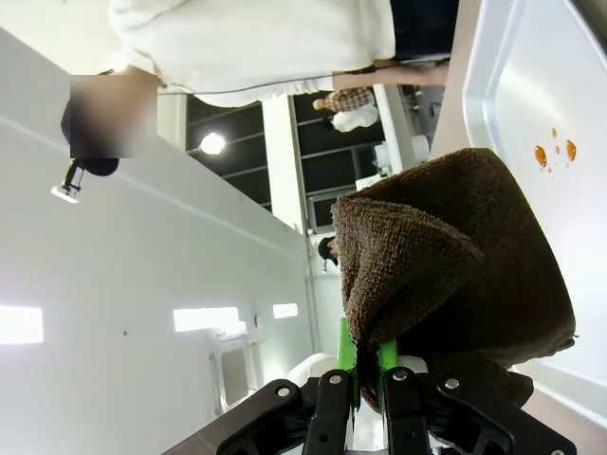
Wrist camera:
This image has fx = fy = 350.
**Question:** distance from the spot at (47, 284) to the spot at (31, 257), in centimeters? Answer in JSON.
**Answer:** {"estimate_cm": 17.2}

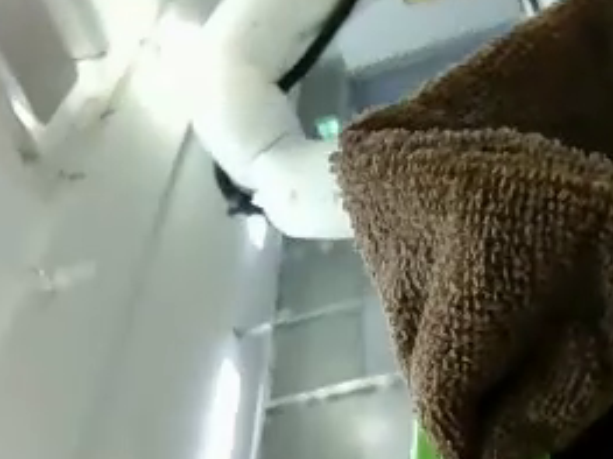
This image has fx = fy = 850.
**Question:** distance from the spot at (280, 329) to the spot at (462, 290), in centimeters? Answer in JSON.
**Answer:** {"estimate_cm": 405.4}

